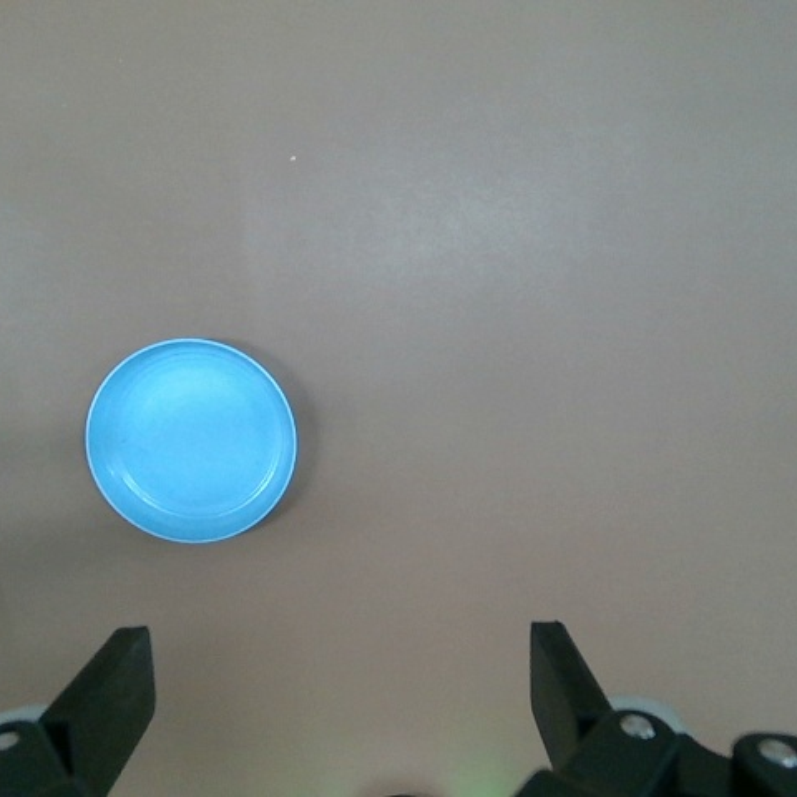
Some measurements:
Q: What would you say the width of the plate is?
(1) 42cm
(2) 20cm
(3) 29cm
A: 2
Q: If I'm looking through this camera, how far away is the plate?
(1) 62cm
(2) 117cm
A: 1
